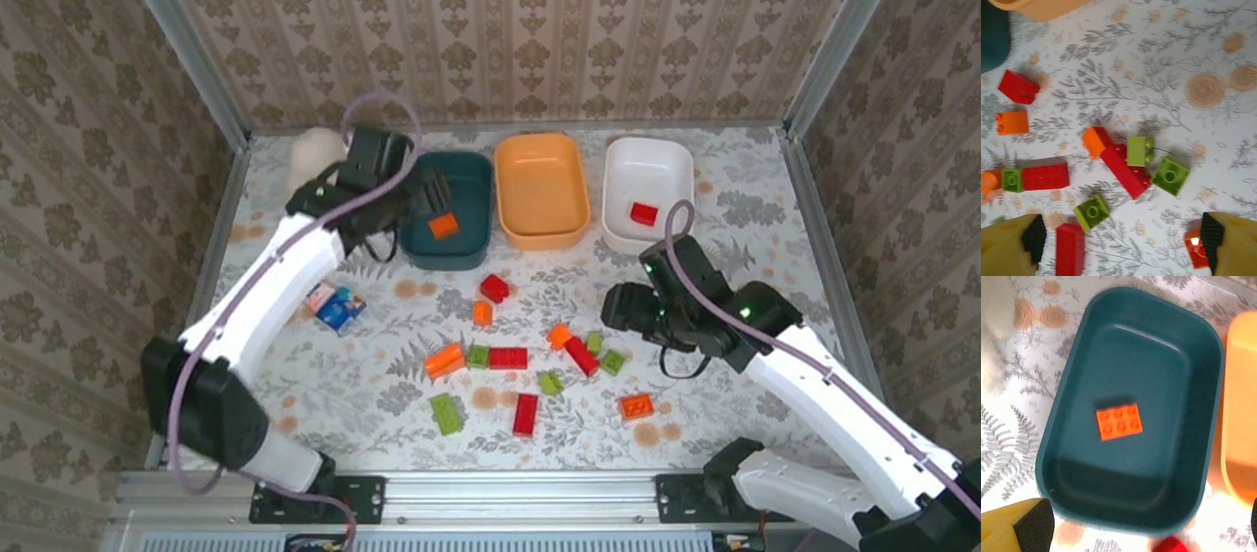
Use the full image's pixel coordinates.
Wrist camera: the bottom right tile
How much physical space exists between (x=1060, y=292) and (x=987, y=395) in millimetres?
155

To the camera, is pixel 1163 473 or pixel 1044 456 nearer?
pixel 1044 456

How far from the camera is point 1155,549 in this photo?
30.4cm

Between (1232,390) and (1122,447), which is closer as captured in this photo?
(1122,447)

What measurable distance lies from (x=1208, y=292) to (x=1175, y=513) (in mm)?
324

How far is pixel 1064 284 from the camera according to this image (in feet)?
1.117

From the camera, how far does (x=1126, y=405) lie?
326mm

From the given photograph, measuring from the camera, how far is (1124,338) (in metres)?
0.339

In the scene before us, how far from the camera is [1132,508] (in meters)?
0.302

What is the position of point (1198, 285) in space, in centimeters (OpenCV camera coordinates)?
(12.1, -19.6, 39.2)

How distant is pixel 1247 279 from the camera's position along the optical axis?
1.387 ft

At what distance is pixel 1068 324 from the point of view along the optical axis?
1.090 ft

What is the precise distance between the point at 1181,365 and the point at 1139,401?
0.080 m

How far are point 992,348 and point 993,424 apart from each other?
0.259 ft

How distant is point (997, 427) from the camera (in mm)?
294

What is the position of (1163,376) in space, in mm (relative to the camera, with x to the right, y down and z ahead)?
(59, -50, 343)

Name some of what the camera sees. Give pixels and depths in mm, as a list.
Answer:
- teal tub (1063, 432): 300 mm
- orange lego (1119, 421): 300 mm

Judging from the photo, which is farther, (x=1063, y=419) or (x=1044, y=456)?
(x=1063, y=419)
